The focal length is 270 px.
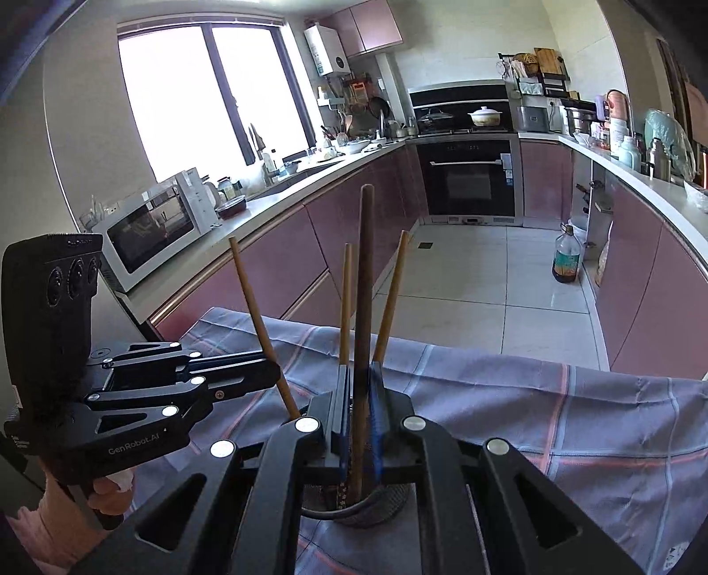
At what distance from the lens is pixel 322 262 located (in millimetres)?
1152

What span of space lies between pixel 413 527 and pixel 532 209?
2272 mm

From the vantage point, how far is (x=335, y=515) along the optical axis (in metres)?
0.118

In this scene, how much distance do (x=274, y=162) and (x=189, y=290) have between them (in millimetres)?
1102

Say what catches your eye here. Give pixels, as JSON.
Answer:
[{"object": "holder", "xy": [367, 509]}]

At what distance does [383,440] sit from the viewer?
0.075 meters

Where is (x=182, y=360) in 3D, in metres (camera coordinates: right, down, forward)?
(-0.107, 0.034, 0.142)

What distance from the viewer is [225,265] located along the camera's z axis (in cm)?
73.5

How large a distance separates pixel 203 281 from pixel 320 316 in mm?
575

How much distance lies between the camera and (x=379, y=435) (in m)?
0.077

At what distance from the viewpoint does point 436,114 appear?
174.8 cm

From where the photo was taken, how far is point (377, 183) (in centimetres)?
154.3

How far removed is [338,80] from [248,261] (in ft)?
7.121

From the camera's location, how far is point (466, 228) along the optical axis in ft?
6.827

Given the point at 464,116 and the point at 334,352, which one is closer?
the point at 334,352

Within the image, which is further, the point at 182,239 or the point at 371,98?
the point at 371,98

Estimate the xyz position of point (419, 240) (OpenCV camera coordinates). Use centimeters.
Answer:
(51.1, -52.4, 209.0)

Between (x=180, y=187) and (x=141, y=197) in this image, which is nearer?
(x=141, y=197)
